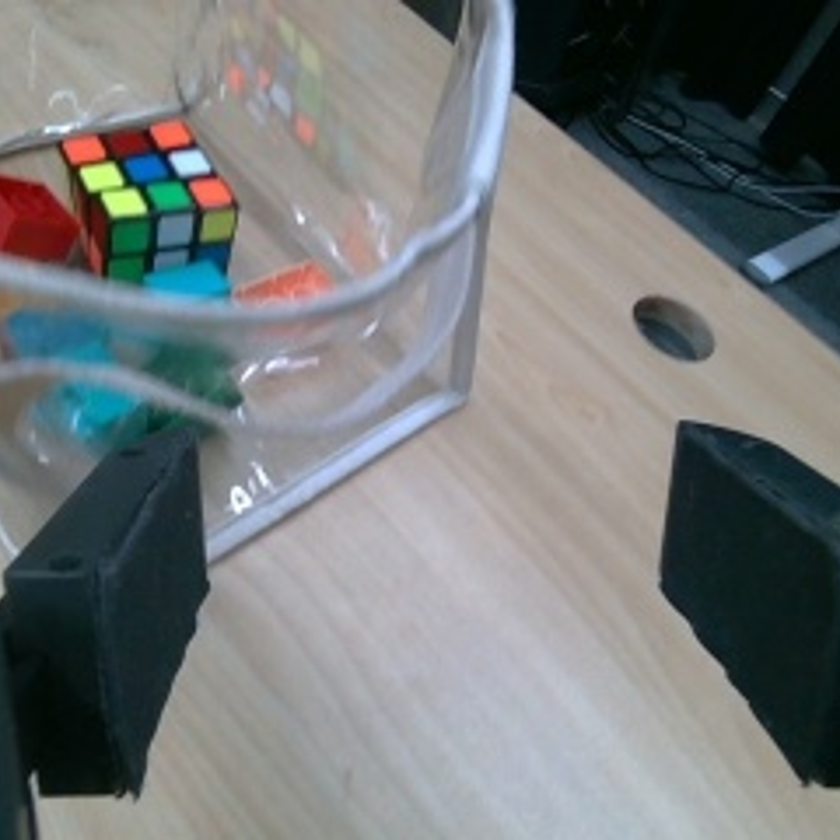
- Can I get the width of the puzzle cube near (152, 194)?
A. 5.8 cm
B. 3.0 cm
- A. 5.8 cm
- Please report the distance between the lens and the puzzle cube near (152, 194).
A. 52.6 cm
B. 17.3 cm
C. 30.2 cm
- C. 30.2 cm
